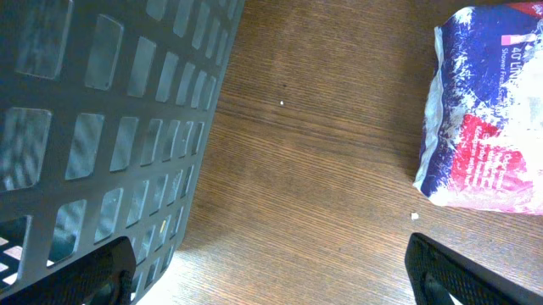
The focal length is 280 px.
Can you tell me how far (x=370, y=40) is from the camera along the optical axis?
240 millimetres

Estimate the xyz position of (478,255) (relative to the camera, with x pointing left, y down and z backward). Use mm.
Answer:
(-172, 86, -227)

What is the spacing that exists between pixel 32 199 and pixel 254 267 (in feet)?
0.702

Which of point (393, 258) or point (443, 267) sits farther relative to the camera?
point (393, 258)

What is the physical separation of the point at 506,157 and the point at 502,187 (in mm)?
20

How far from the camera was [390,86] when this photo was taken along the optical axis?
0.782ft

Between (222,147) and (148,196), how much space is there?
0.111 m

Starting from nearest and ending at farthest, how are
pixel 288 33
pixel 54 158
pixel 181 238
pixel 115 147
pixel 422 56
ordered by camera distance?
pixel 54 158 → pixel 115 147 → pixel 422 56 → pixel 288 33 → pixel 181 238

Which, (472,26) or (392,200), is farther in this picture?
(392,200)

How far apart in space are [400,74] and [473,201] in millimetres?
116

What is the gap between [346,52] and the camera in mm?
245

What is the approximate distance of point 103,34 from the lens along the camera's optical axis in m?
0.103

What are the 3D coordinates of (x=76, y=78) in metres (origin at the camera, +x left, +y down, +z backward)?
(0.070, -0.027, -0.097)

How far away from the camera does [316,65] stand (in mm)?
251

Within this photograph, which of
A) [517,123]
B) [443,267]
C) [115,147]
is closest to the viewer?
[443,267]

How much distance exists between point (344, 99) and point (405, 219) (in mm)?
118

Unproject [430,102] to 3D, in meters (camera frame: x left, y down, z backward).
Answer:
(-0.122, -0.040, -0.212)

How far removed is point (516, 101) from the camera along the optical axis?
0.542 ft

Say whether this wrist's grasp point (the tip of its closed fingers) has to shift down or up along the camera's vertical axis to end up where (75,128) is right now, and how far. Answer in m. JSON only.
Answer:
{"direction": "up", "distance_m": 0.043}

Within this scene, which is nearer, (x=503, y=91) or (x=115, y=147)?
(x=115, y=147)

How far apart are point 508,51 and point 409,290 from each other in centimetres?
19.9

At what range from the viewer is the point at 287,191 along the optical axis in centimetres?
26.2

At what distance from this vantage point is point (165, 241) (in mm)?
218

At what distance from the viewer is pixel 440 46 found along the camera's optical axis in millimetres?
195

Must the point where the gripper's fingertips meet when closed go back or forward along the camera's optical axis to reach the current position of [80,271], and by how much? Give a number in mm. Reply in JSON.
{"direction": "back", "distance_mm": 25}

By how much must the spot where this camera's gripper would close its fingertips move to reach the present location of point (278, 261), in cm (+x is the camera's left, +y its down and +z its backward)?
(-0.7, 7.1, -17.1)

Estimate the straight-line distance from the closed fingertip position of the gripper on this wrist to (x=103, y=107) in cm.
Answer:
8.8
